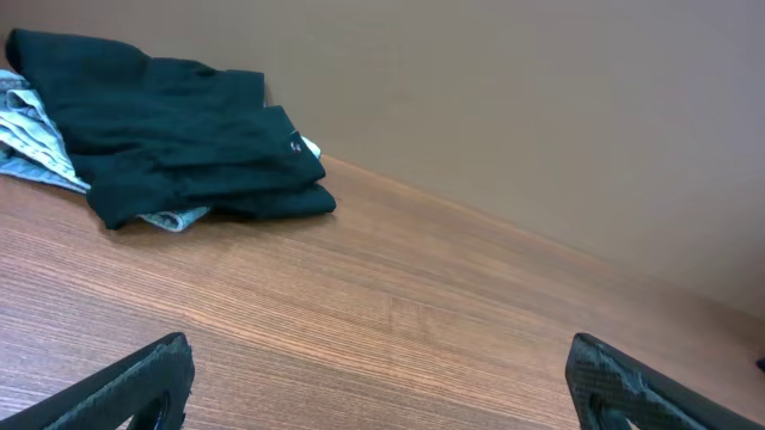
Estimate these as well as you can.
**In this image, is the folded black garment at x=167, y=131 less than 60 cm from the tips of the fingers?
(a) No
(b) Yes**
b

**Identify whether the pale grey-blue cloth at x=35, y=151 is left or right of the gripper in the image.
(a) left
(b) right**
a

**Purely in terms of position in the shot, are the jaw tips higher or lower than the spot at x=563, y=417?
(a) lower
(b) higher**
b

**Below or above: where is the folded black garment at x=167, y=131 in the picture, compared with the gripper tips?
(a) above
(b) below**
a

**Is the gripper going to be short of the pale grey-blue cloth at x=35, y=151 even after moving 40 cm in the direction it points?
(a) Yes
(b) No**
b

